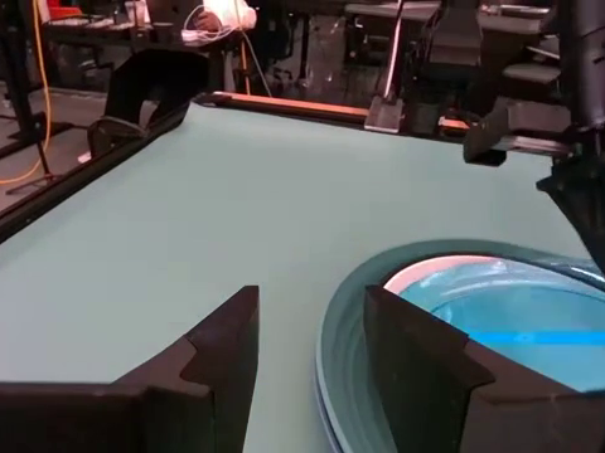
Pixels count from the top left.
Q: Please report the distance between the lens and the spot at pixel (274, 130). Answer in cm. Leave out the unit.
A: 62.2
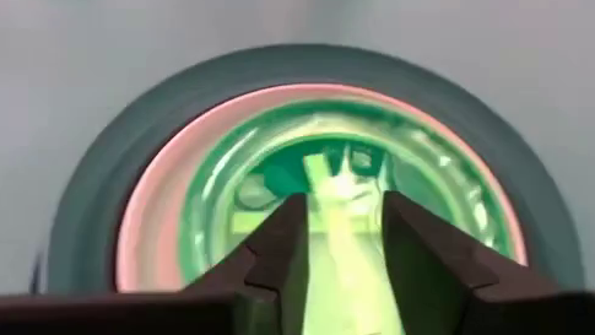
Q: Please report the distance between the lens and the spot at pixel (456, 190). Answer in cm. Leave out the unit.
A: 21.6
